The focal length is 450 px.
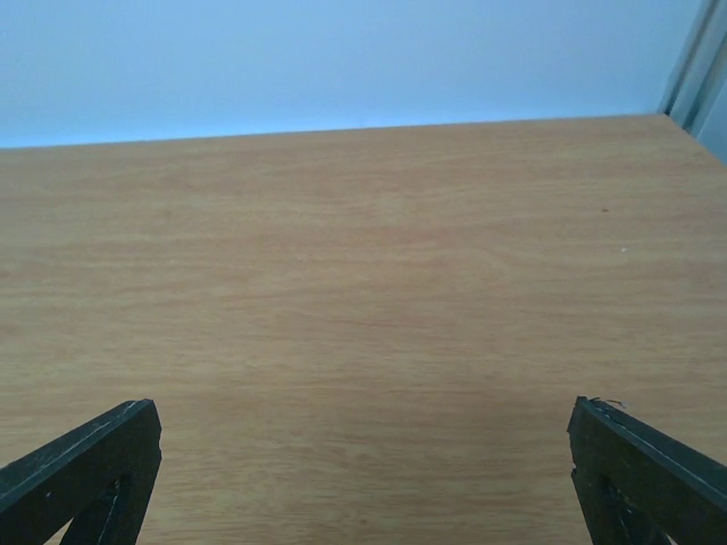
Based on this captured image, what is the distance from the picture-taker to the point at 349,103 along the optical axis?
16.41 inches

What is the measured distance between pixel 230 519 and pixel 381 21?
369 millimetres

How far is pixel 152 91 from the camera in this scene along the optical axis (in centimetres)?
40.8

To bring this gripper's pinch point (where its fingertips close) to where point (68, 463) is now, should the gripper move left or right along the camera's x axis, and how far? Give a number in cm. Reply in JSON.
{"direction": "left", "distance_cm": 4.5}

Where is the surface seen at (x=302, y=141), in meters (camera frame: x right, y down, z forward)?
(-0.050, -0.111, 0.389)

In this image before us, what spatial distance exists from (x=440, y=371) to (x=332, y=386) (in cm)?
5.0

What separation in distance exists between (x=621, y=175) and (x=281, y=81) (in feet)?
0.959

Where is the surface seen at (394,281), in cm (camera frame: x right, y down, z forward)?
(1.9, 0.7, 25.4)

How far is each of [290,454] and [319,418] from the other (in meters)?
0.019

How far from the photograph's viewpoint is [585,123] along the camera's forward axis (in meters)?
0.386

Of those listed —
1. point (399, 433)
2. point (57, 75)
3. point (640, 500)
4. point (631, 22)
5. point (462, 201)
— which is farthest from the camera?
point (57, 75)

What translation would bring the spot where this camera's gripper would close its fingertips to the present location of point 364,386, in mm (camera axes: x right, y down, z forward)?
(1, 20, 109)

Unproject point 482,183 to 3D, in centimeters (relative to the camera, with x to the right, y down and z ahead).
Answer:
(8.8, -6.2, 32.3)

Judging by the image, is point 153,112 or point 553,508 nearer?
point 553,508

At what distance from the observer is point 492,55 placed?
38.8 centimetres

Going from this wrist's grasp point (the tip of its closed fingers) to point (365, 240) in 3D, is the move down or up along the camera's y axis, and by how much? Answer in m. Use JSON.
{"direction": "up", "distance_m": 0.052}

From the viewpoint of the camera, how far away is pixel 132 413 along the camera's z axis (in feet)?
0.282

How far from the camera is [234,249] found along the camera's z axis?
0.284 m

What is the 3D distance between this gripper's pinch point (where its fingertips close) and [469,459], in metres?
0.100

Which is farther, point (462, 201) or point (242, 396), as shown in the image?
point (462, 201)

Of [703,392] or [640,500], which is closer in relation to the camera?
[640,500]

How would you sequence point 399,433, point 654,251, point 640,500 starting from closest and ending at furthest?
point 640,500
point 399,433
point 654,251

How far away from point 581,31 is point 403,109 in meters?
0.162

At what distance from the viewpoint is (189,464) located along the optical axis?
181 millimetres

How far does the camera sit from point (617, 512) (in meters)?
0.080

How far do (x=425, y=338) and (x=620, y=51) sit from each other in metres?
0.340

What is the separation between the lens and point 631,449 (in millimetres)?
73
